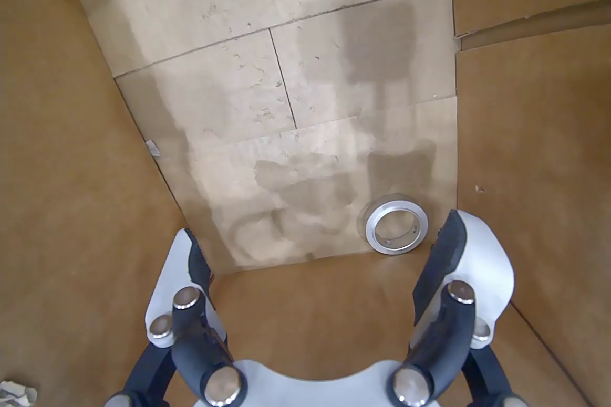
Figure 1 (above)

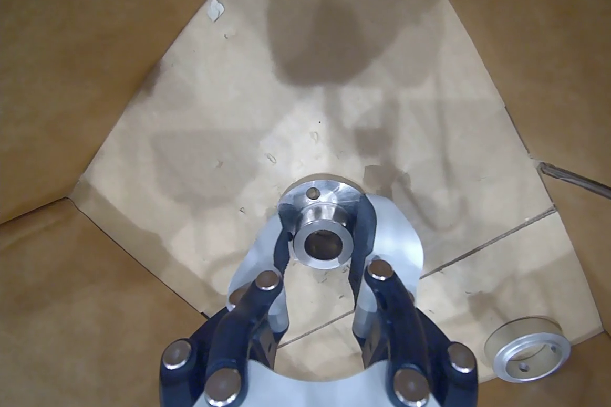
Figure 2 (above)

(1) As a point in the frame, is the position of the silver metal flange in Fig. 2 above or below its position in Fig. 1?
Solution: below
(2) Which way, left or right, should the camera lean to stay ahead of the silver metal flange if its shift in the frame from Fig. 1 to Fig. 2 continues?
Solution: right
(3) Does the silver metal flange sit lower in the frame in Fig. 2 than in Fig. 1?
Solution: yes
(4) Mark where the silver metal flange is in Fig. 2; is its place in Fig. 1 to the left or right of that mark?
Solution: left
